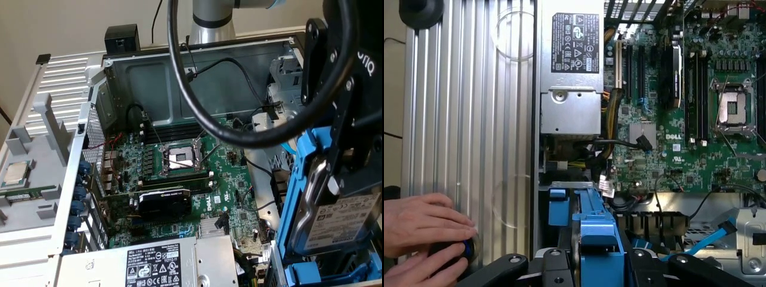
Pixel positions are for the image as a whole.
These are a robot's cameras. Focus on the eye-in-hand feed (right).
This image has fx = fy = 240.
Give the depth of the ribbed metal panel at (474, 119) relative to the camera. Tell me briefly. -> 16.5 inches or so.
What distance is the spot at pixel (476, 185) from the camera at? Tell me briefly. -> Around 16.3 inches.
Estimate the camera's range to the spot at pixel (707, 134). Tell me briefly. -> Estimated at 15.4 inches.
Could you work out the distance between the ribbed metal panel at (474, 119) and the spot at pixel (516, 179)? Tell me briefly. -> Just about 5.2 inches.
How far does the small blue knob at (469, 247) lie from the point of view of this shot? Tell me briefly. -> It's 15.1 inches away.
